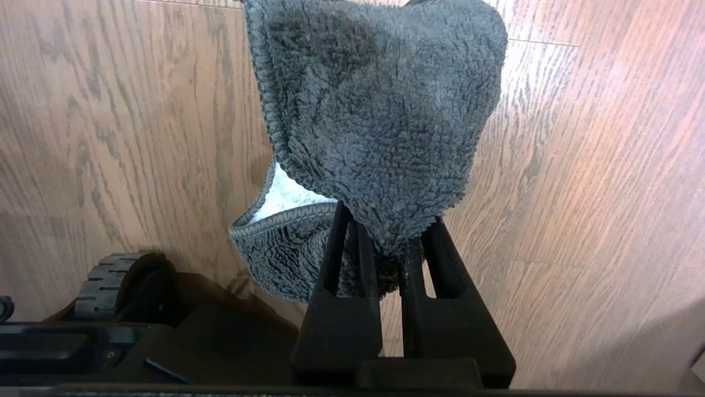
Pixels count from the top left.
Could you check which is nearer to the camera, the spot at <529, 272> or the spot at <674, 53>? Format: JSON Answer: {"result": "spot at <674, 53>"}
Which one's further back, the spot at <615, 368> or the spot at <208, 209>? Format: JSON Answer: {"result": "spot at <615, 368>"}
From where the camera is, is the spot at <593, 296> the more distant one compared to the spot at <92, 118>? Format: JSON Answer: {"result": true}
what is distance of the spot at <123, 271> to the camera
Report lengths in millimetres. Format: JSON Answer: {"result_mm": 414}
